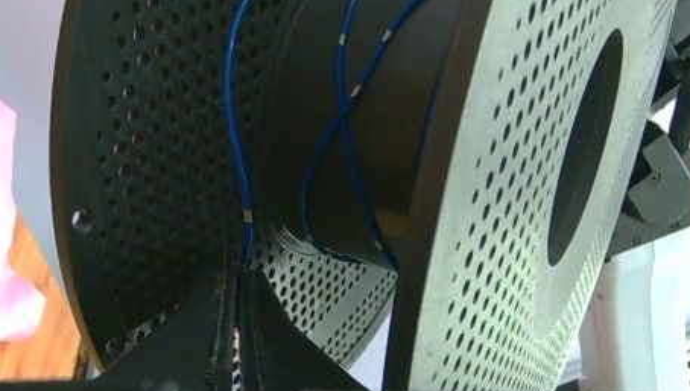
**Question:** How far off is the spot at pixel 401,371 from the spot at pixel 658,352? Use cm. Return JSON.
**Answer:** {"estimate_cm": 41.9}

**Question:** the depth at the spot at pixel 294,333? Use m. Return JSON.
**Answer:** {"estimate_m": 0.102}

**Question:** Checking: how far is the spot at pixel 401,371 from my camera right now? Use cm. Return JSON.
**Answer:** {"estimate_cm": 8.9}

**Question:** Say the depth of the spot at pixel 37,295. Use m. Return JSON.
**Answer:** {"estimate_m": 0.483}

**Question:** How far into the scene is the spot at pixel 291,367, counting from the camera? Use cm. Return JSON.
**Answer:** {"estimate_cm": 8.8}

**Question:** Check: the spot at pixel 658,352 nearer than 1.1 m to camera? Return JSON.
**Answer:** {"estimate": true}

